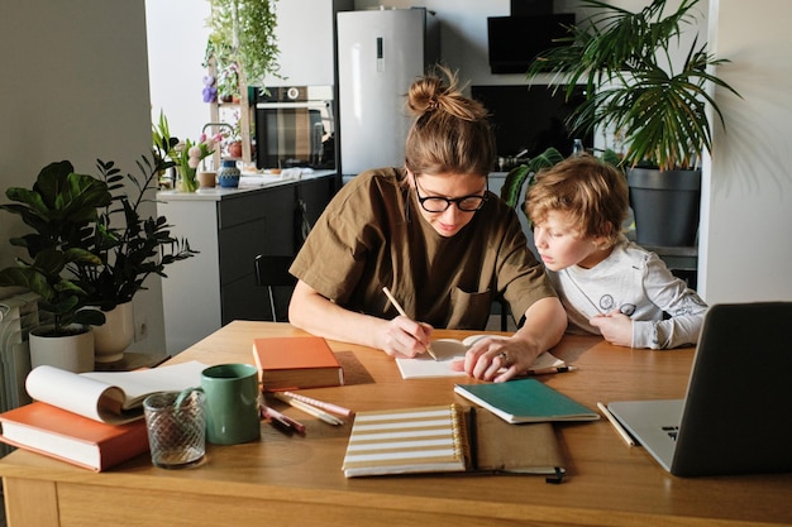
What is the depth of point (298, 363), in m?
1.36
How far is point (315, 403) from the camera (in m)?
1.24
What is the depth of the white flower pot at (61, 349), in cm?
201.6
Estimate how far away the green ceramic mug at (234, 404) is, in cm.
109.6
